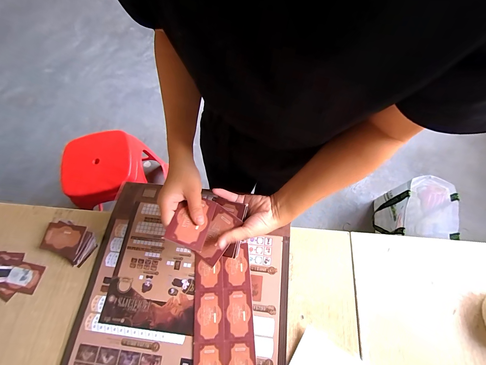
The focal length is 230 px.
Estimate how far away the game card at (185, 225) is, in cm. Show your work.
Endpoints: (204, 198), (186, 248)
Physical span ≈ 7.8 cm
Span in pixels = √((204 − 186)² + (248 − 198)²) = 53 px
Distance = focal length × physical span / span in pixels = 230 × 7.8 / 53 = 33.8 cm
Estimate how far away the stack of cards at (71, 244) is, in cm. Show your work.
Endpoints: (46, 228), (92, 252)
Physical span ≈ 10.7 cm
Span in pixels = √((92 − 46)² + (252 − 228)²) = 52 px
Distance = focal length × physical span / span in pixels = 230 × 10.7 / 52 = 47.3 cm
